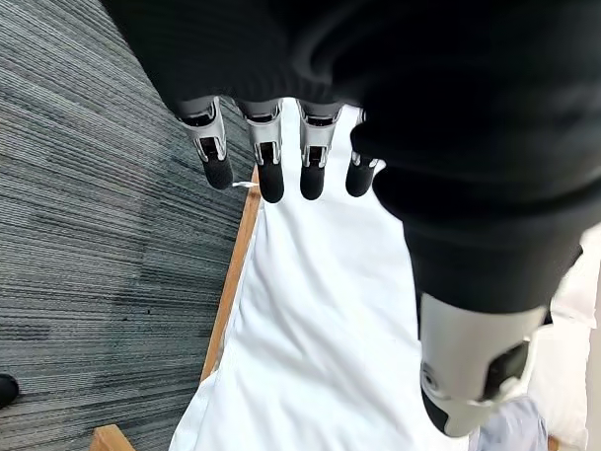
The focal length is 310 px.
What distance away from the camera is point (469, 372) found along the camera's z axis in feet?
0.27

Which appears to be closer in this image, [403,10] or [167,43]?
[403,10]

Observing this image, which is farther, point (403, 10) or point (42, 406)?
point (42, 406)

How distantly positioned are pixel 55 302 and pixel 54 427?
25.7 cm

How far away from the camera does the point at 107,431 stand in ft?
2.16

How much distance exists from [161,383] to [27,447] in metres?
0.26

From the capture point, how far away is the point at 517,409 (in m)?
0.38

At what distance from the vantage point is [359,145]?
0.07 meters

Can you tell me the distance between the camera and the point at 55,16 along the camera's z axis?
0.54m

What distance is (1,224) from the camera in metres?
0.52

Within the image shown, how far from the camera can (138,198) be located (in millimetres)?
673

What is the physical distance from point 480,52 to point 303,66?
0.04m

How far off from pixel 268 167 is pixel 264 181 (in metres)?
0.01

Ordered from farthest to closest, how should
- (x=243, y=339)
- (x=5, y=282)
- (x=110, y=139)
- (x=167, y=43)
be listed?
(x=110, y=139)
(x=5, y=282)
(x=243, y=339)
(x=167, y=43)

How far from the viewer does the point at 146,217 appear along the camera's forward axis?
68.7cm

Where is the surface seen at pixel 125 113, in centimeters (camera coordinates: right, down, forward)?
(-34.6, -21.9, 63.9)

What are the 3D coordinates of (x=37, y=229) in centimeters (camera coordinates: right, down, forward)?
(-46.3, 0.8, 55.5)

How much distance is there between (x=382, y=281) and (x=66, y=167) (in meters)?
0.59

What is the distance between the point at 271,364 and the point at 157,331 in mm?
467

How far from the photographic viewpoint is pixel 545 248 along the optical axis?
6.0 centimetres

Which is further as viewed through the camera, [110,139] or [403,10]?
[110,139]

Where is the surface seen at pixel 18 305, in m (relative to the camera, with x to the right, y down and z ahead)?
(-0.494, 0.141, 0.543)

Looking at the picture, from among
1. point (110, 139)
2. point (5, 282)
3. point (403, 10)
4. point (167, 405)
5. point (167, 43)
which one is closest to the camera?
point (403, 10)
